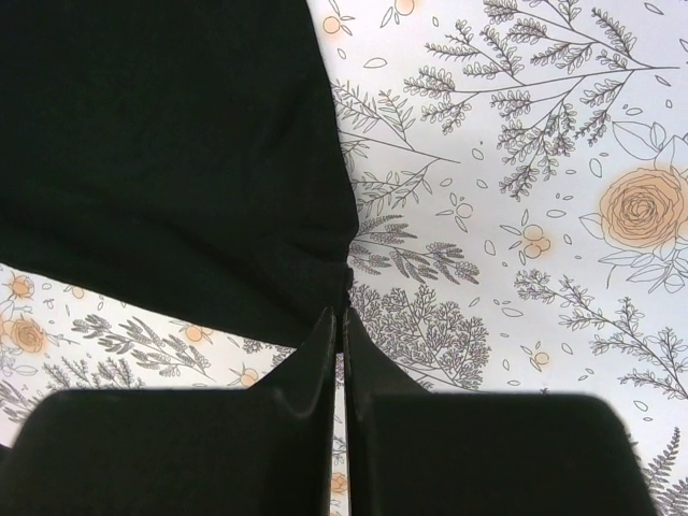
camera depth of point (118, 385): 30.4 cm
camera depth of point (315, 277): 24.3 cm
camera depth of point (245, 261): 25.1 cm
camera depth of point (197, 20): 21.8 cm
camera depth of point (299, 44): 21.5 cm
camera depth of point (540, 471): 3.0 cm
